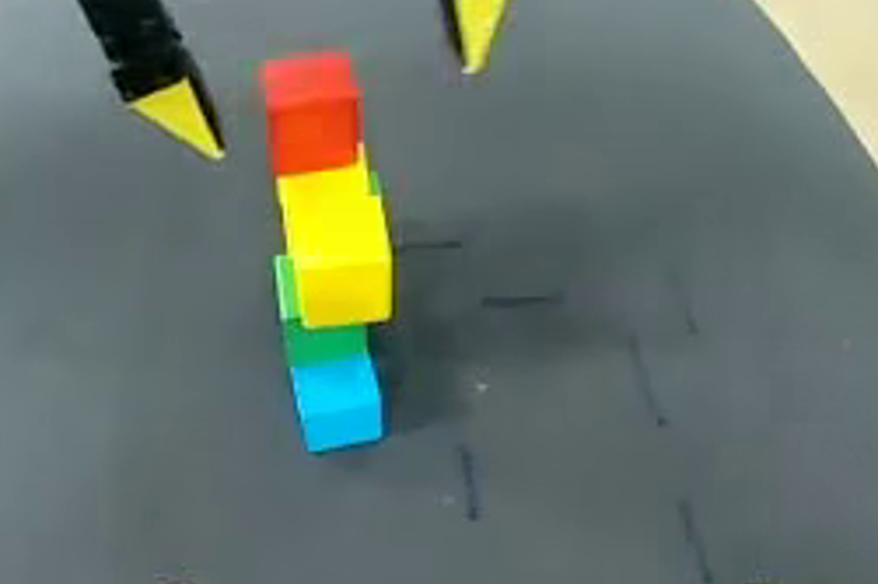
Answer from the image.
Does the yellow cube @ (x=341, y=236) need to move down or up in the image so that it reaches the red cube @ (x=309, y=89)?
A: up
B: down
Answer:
A
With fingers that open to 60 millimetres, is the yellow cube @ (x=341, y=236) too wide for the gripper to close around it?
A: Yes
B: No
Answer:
B
